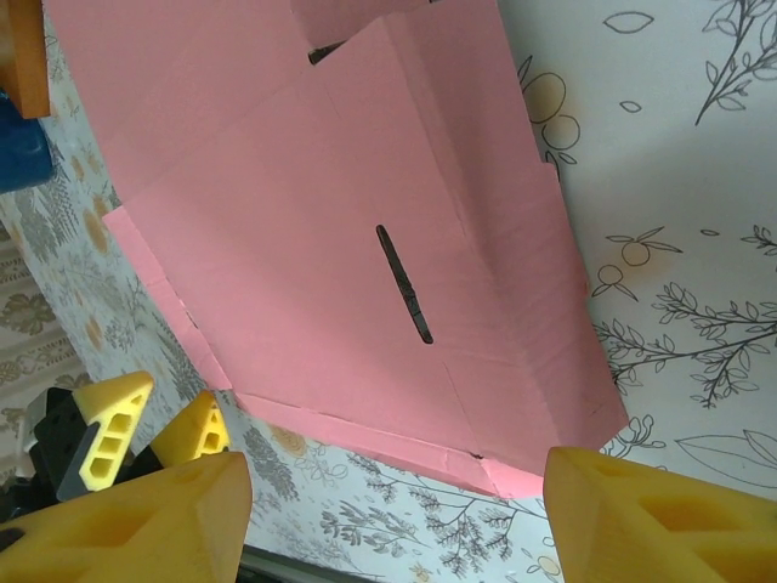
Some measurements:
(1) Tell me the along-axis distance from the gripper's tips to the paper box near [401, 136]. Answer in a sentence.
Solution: Looking down the gripper's axis, the fingertips are behind the paper box near [401, 136] by 0.040m.
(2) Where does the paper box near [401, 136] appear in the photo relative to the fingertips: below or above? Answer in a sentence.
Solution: The paper box near [401, 136] appears above the fingertips in the photo.
